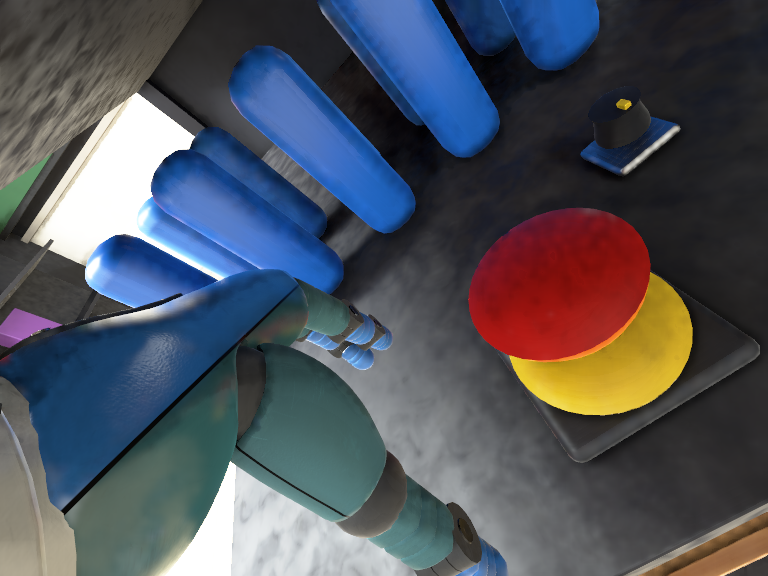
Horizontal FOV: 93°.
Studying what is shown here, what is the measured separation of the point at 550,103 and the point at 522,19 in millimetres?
99

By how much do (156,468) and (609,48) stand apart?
22.69 inches

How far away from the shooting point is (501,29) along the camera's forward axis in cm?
55.3

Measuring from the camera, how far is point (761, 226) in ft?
0.81

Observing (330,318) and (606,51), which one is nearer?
(330,318)

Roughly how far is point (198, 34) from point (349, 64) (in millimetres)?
478

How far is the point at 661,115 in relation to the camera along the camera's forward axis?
0.34m

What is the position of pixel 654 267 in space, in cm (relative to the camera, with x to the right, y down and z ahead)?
(20.9, -1.6, 28.1)

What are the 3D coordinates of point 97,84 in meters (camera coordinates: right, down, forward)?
(-0.502, -0.357, 0.635)

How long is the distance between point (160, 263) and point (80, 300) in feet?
13.11

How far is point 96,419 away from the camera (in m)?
0.05

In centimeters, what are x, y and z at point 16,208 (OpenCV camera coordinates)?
(-335.1, -72.5, 330.6)

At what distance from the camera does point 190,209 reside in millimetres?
421

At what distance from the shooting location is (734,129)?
29.2 centimetres

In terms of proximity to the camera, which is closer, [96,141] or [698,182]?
[698,182]

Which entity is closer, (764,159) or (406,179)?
(764,159)

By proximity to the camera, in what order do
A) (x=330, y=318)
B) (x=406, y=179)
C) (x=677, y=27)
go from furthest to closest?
(x=406, y=179)
(x=677, y=27)
(x=330, y=318)

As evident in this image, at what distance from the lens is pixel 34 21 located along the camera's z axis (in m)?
0.31

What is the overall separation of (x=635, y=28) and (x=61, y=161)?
4446 mm

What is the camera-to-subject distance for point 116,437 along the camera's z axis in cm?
5.1

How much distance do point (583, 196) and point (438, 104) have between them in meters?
0.20

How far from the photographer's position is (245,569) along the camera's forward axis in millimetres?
409

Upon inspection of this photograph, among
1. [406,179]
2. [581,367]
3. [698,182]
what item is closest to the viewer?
[581,367]
